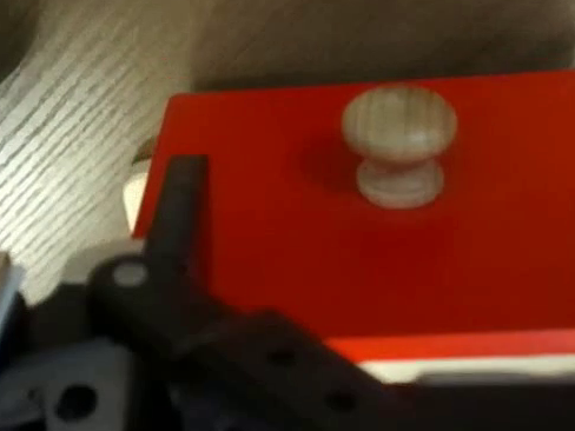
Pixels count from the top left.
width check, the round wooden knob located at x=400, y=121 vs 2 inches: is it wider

no

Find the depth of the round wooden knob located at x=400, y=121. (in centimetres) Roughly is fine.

Looks like 19 centimetres.

